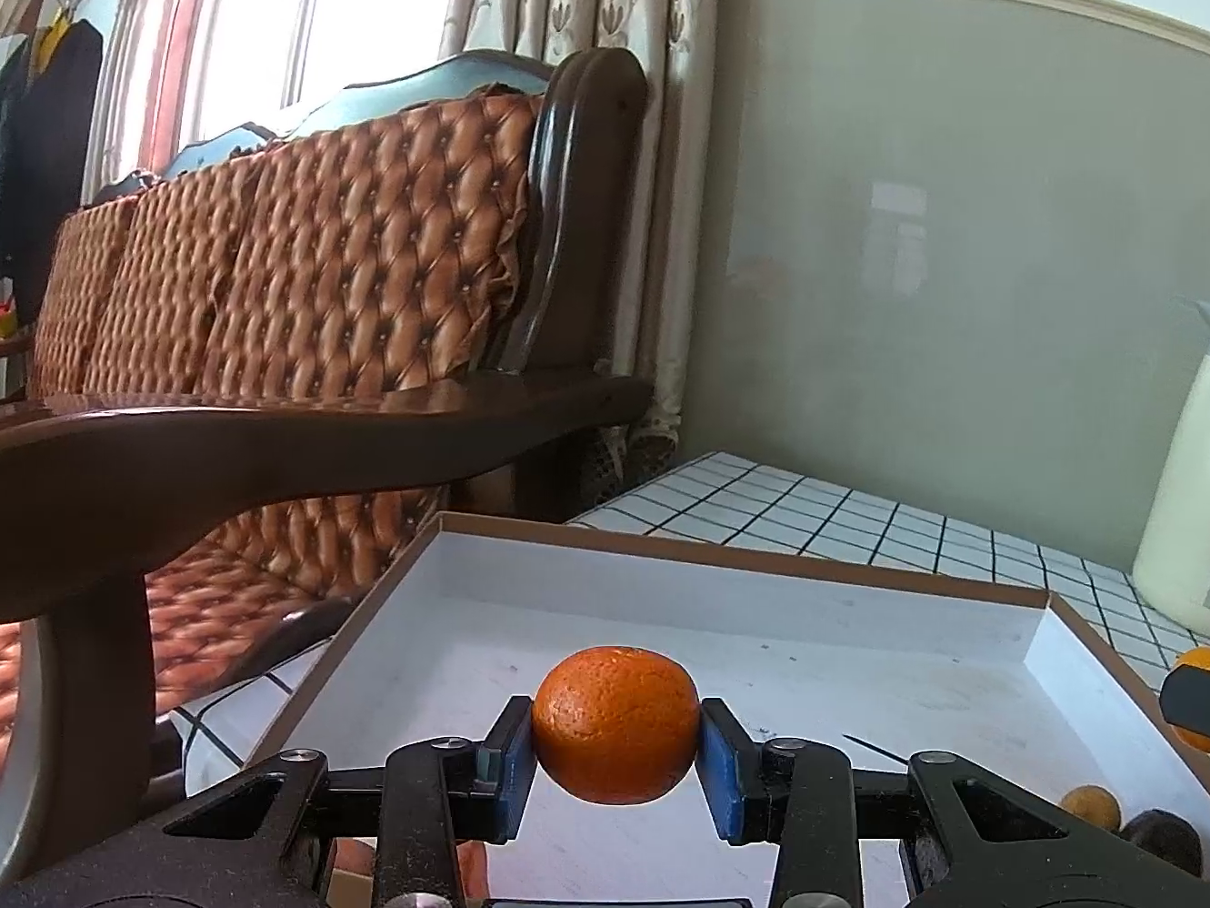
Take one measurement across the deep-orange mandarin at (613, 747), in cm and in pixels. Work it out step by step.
Real size ≈ 3.2 cm
Opposite edges: (611, 805), (619, 647)
Size in the image = √((619 − 611)² + (805 − 647)²) = 158 px
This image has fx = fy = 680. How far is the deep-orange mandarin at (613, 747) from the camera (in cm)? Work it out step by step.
Depth = focal length × real size / size in the image = 680 × 3.2 / 158 = 13.8 cm
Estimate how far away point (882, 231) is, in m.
0.568
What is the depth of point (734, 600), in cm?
32.7
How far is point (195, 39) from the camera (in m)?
1.130
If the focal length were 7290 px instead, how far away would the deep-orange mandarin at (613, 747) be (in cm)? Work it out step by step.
Depth = focal length × real size / size in the image = 7290 × 3.2 / 158 = 147.6 cm
